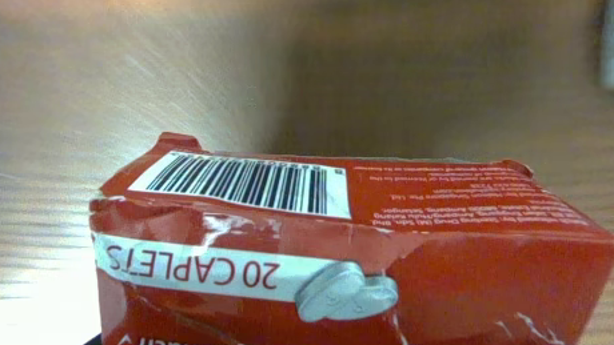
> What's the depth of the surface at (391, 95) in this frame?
About 13.9 centimetres.
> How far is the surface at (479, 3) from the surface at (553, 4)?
About 2.4 centimetres, straight-line.
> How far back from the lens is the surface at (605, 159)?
About 14.3 centimetres from the camera.
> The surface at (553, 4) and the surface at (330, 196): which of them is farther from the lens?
Probably the surface at (553, 4).
